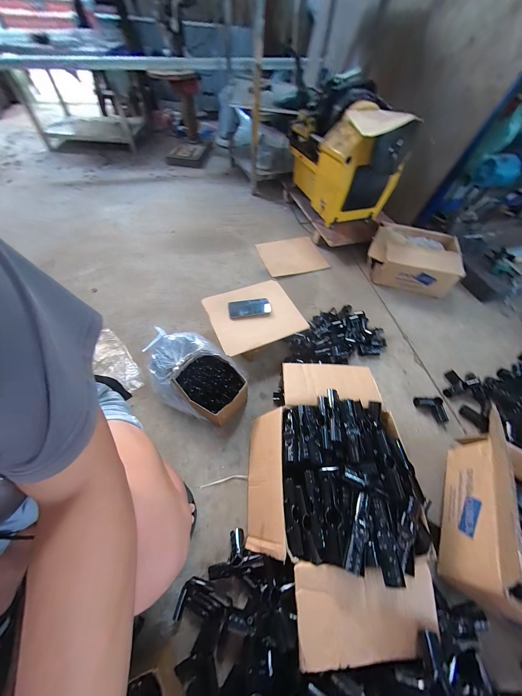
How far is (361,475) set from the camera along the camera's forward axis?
0.50 metres

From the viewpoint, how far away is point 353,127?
984 millimetres

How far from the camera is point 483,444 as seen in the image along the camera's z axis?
609mm

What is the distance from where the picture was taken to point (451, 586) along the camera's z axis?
53.2cm

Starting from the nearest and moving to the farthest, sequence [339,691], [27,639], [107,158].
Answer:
[27,639] → [339,691] → [107,158]

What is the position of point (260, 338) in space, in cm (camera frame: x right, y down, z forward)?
(-0.2, -3.0, 76.5)

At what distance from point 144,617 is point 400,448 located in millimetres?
661

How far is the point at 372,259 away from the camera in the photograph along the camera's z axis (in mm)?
1035

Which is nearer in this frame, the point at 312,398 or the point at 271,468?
the point at 271,468

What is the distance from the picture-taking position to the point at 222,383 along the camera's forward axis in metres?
0.73

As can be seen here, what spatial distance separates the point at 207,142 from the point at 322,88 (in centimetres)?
108.6

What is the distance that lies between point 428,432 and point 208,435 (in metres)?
0.69

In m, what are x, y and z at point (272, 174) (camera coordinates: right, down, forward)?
(0.070, -1.081, 1.476)

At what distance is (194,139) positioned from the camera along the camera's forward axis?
6.045 ft

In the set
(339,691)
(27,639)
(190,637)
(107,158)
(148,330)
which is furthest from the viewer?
(107,158)

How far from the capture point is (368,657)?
414 mm

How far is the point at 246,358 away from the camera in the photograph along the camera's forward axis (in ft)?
2.71

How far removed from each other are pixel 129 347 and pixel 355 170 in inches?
44.83

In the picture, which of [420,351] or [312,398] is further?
[420,351]

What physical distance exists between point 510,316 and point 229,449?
1.36 m

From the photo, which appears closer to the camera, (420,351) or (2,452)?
(2,452)

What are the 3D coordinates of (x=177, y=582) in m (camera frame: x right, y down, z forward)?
(-0.185, 0.517, 0.522)

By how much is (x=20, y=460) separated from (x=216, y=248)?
44.11 inches
